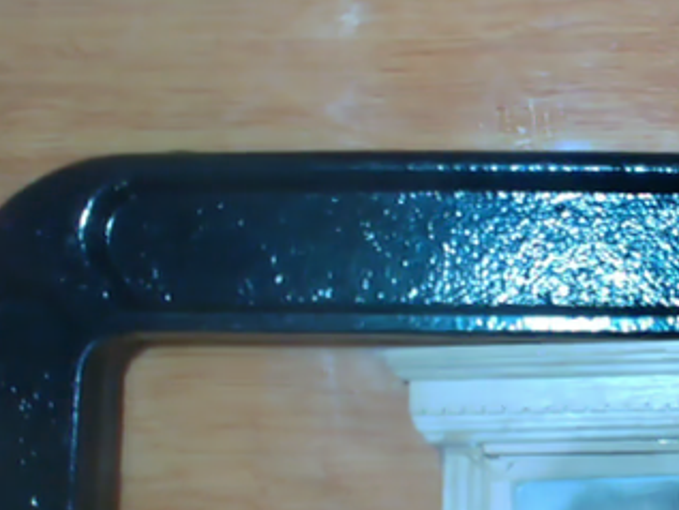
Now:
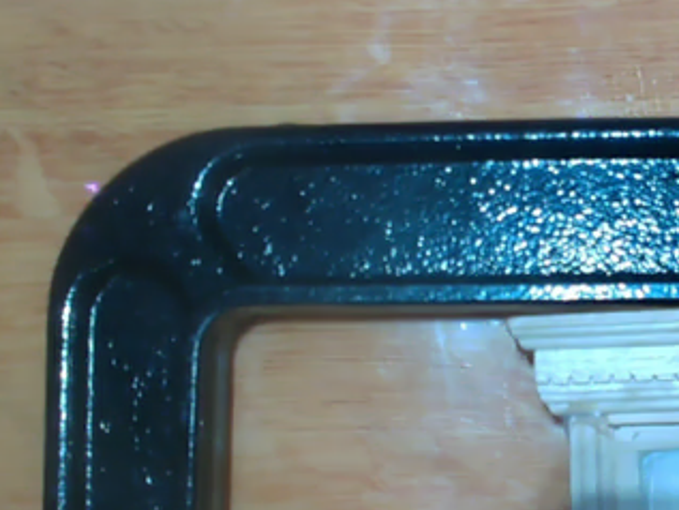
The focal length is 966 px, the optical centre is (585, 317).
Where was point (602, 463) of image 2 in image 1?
[475, 493]
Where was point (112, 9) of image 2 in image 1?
[12, 34]
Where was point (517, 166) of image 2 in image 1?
[406, 196]
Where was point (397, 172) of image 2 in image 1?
[286, 200]
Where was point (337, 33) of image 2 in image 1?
[234, 60]
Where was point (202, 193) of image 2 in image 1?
[91, 219]
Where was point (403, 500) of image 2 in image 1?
out of view
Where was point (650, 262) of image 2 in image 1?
[531, 294]
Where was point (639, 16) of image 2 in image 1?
[533, 49]
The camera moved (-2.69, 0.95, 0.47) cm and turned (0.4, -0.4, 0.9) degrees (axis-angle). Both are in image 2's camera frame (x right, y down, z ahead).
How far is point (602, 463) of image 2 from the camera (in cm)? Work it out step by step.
Same point in image 1: (475, 493)
Lens distortion: small
With the camera's turn undone = (475, 493) rotated by (-0.4, 0.4, -0.9) degrees = (485, 501)
Parallax in x = 485 - 602 = -117 px
Pixels from centre = 485 - 585 = -100 px
Depth = (focal length × move right - pixels from centre × move ahead) / parallax = (966 × (-2.69) - (-100) × 0.47) / (-117) = (-2598.54 - (-47)) / (-117) = -2551.54 / (-117) = 21.8 cm
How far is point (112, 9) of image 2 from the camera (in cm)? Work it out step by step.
Same point in image 1: (12, 34)
Lens distortion: small
With the camera's turn undone = (12, 34) rotated by (-0.4, 0.4, -0.9) degrees = (18, 51)
Parallax in x = 18 - 112 = -94 px
Pixels from centre = 18 - 585 = -567 px
Depth = (focal length × move right - pixels from centre × move ahead) / parallax = (966 × (-2.69) - (-567) × 0.47) / (-94) = (-2598.54 - (-266.49)) / (-94) = -2332.05 / (-94) = 24.8 cm
